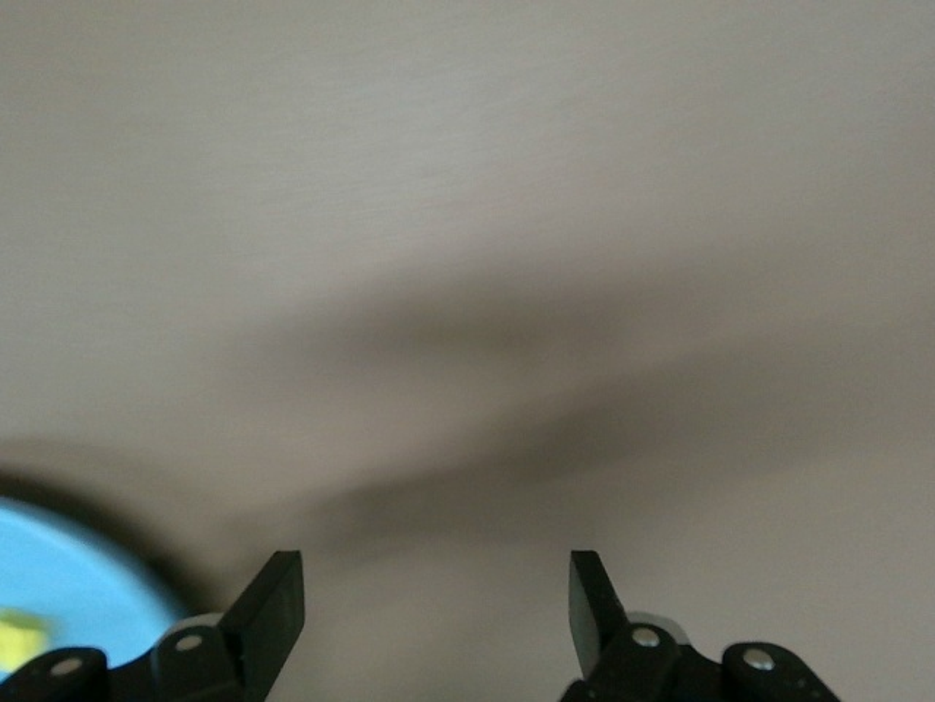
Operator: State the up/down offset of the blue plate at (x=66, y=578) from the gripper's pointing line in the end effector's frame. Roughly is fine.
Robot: 2 centimeters down
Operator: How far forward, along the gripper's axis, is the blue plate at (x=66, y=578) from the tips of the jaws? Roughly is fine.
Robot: 4 centimeters
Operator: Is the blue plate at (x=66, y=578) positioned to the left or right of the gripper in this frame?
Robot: left
